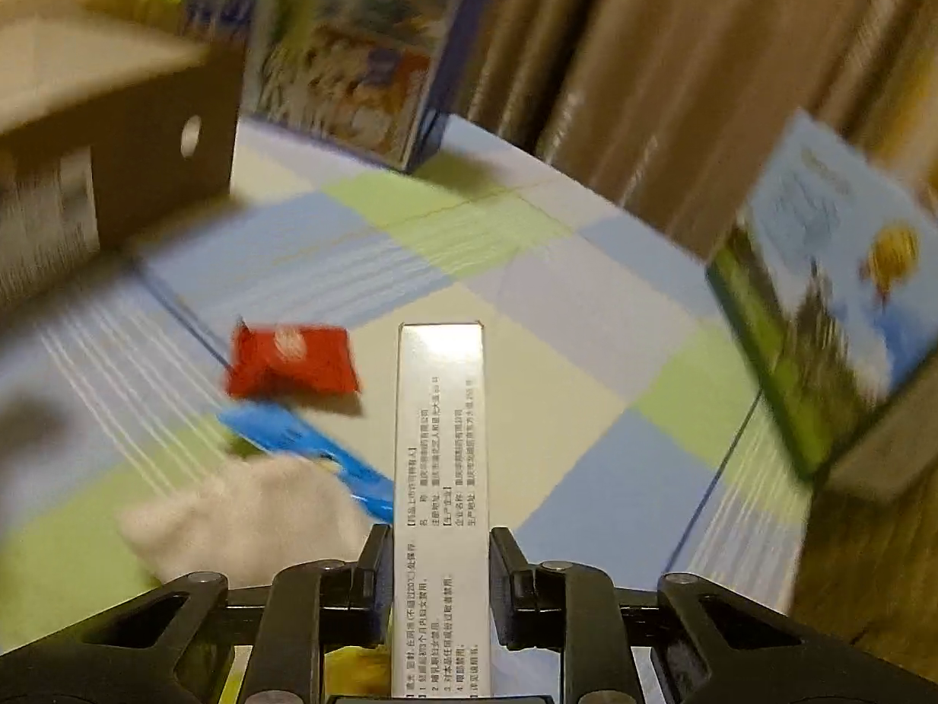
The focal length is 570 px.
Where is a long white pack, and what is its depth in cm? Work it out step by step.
Position in the image: (440, 457)
Endpoints: (395, 510), (488, 510)
Apparent size = 488 - 395 = 93 px
True size ~ 2.2 cm
Depth = focal length * true size / apparent size = 570 * 2.2 / 93 = 13.5 cm
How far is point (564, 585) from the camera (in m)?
0.094
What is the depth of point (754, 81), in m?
1.075
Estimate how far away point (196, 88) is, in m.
0.299
